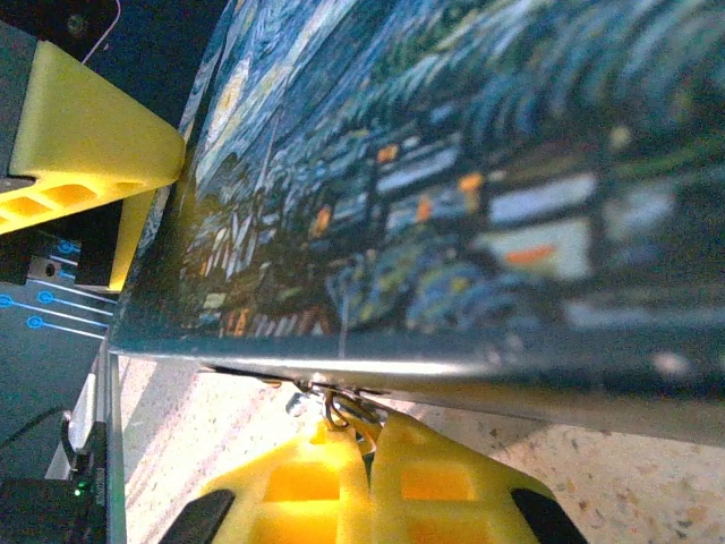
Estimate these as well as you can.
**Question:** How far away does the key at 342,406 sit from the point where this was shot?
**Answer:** Roughly 3.6 in from the viewpoint.

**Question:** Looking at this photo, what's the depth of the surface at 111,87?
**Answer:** 4.4 in or so.

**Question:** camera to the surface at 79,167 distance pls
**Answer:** 4.1 in from the camera.

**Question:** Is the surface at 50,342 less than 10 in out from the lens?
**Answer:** Nope.

